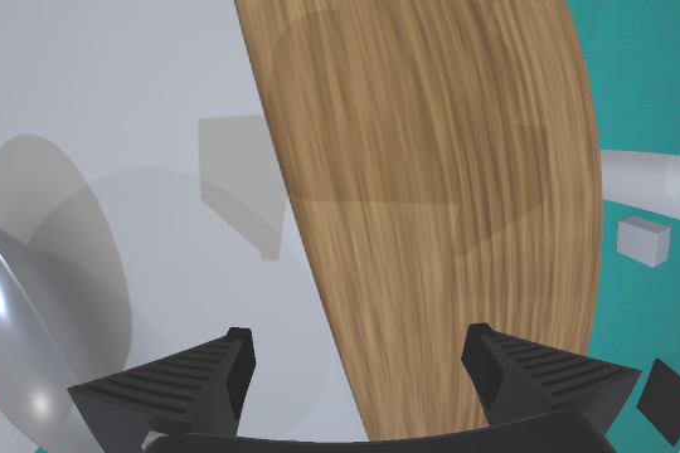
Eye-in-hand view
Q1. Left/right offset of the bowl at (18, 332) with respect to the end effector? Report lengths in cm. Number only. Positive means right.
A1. -25.4

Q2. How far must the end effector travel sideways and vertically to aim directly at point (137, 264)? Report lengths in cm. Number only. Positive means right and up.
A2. -11.0, 1.3

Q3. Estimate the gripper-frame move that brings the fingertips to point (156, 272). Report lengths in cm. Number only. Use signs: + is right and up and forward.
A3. -9.9, 0.9, 4.1

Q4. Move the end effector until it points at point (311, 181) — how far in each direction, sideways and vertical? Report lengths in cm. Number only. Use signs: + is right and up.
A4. -1.9, 5.2

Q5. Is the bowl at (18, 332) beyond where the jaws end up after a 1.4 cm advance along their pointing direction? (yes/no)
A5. Yes

